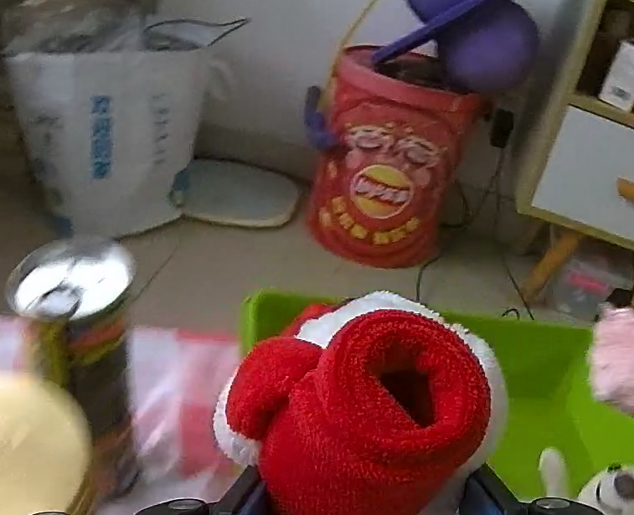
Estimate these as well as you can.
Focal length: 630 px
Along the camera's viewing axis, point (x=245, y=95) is fifty inches out.
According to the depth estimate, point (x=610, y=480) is eleven inches from the camera.
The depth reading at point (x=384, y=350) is five inches.
